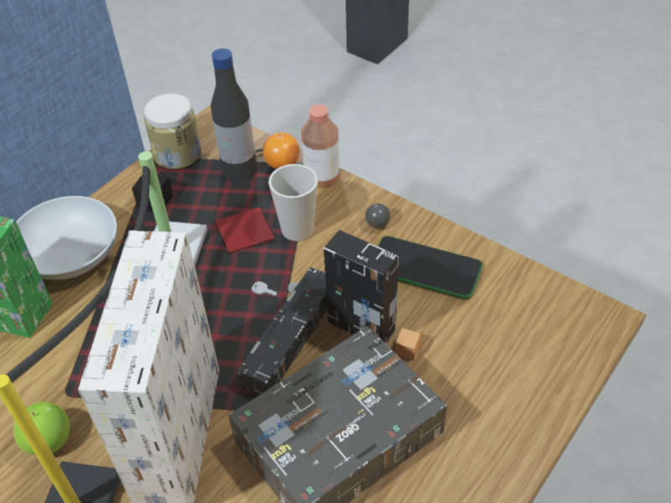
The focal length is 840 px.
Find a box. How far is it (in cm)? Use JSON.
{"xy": [361, 285], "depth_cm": 108.3}
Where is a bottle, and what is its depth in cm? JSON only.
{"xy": [231, 121], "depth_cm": 129.7}
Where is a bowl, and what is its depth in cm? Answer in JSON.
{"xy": [68, 235], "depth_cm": 131.8}
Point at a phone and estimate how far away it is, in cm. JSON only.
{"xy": [434, 267], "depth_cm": 124.5}
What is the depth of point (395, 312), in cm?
114.4
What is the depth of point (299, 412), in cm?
102.0
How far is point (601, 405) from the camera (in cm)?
205.2
